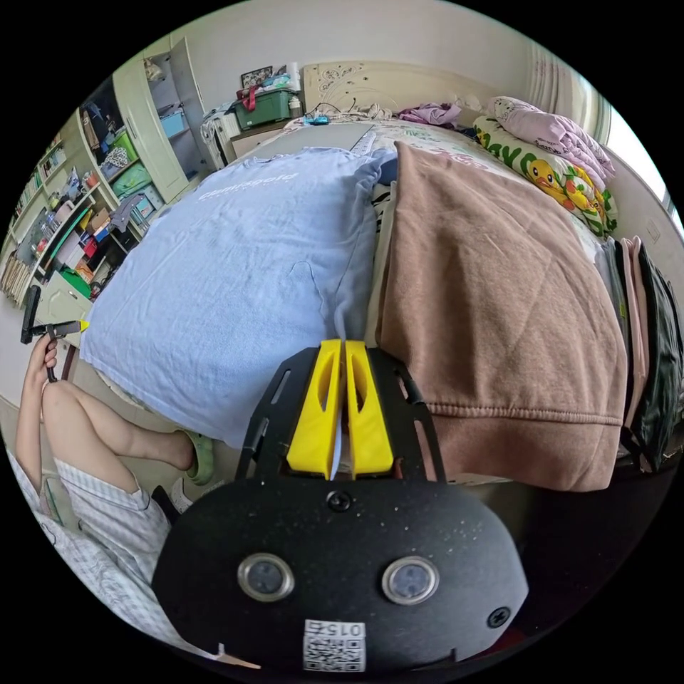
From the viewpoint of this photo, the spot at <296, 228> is 14 inches away.
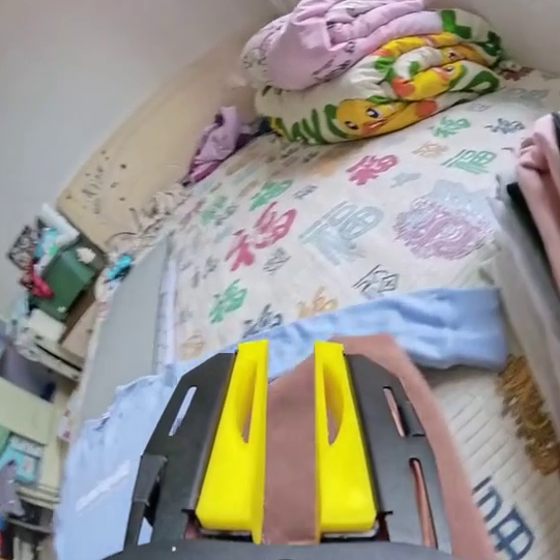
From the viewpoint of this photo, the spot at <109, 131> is 104 inches away.
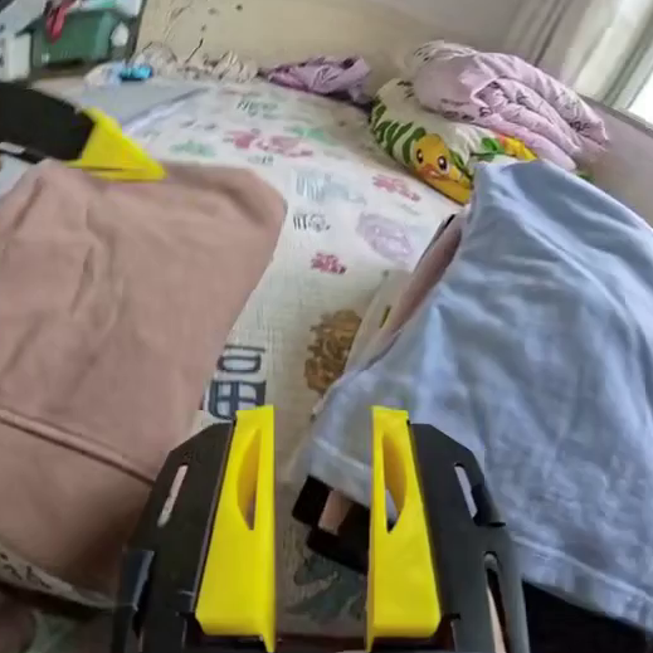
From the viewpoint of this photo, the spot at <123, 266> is 14 inches away.
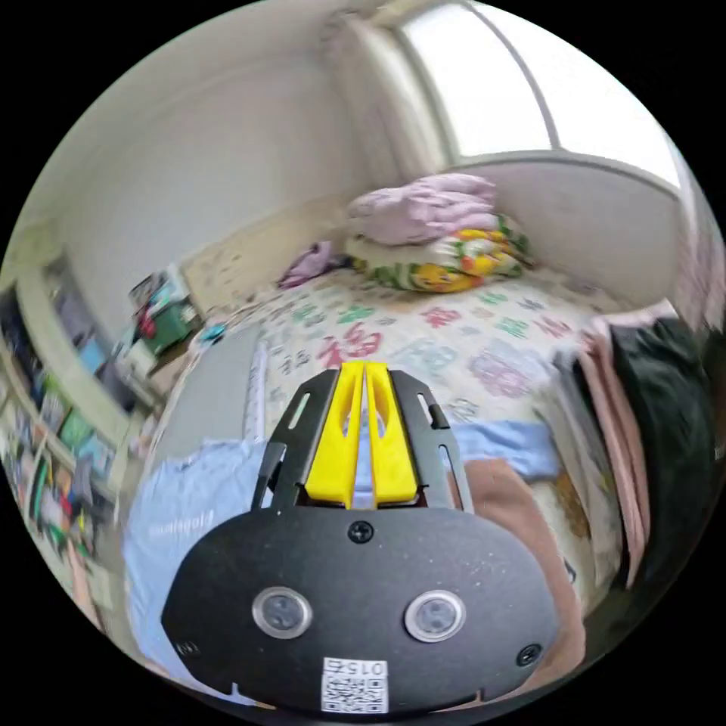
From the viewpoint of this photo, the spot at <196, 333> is 89 inches away.
